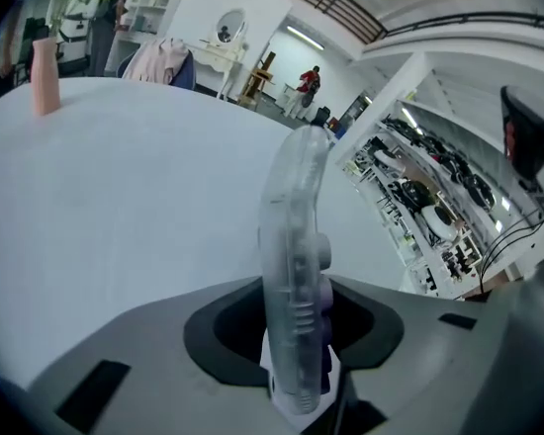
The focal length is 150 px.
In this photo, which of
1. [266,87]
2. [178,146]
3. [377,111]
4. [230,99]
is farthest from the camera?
[266,87]

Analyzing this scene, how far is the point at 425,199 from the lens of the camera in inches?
33.01

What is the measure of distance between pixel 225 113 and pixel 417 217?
1.363 metres

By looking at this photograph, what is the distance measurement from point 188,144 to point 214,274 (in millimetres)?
217

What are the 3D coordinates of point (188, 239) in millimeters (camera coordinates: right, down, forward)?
(-92, 25, 155)

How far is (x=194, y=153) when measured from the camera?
22.4cm

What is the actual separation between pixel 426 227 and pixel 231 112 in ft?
4.411

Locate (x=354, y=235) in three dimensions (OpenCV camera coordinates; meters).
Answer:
(0.191, 0.045, 0.316)

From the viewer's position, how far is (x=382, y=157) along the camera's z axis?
128.3cm

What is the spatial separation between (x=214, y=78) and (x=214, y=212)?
122.66 inches

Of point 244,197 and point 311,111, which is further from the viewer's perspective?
point 311,111

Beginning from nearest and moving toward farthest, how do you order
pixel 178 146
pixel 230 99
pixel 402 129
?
pixel 178 146 < pixel 402 129 < pixel 230 99

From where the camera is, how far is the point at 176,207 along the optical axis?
0.546ft

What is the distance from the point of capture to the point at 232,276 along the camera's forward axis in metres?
0.157

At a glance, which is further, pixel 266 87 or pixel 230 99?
pixel 266 87

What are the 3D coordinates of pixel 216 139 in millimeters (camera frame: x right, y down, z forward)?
(-115, -153, 270)

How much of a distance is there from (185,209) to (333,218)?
280 millimetres

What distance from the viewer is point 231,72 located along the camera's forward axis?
177.6 centimetres

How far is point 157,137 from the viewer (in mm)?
202

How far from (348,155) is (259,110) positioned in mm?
2241

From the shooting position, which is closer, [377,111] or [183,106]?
[183,106]

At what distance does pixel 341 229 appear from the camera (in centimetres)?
30.3

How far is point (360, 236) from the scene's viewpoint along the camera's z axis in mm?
327
